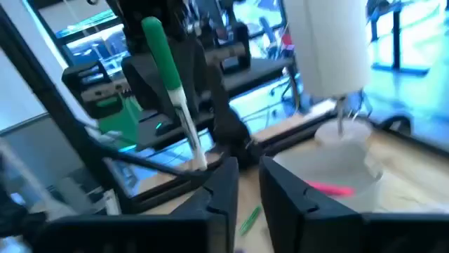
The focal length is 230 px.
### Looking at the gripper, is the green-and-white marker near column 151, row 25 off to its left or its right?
Left.

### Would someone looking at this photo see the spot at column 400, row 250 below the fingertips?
Yes.

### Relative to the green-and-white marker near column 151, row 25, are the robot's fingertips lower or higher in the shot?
Lower.

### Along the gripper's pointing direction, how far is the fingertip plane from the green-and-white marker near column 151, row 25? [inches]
~2.2 in.

